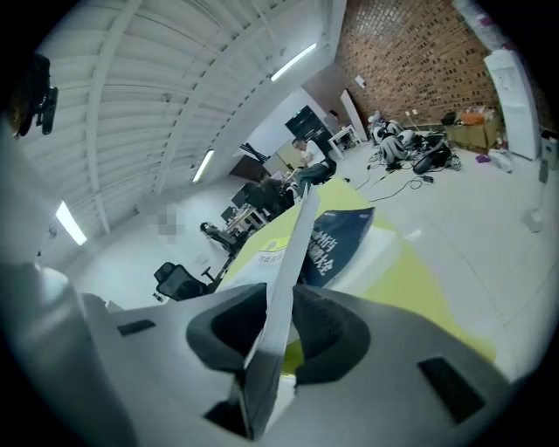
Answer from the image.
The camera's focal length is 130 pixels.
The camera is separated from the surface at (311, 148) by 7.0 feet.
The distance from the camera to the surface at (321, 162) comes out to 6.7 feet.
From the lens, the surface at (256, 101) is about 9.0 feet away.
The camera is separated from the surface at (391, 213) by 3.6 feet.
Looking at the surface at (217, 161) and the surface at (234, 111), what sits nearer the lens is the surface at (234, 111).
